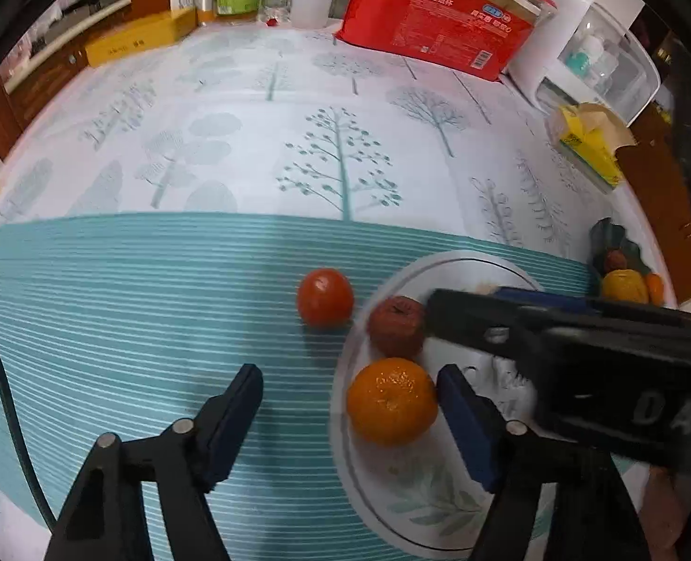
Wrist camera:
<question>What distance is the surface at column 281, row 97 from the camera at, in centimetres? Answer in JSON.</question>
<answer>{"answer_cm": 21.8}</answer>
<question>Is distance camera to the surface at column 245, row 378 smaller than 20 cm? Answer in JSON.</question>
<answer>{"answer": true}</answer>
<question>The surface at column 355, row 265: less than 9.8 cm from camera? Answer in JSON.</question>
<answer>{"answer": false}</answer>
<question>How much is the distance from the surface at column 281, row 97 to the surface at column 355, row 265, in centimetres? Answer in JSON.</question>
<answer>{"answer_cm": 17.7}</answer>
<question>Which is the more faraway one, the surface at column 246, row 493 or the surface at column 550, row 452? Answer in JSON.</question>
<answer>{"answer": "surface at column 246, row 493"}</answer>
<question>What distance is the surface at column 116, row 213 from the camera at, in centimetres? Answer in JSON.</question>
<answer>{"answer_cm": 14.5}</answer>
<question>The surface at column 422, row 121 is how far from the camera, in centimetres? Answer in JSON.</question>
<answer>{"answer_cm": 24.1}</answer>
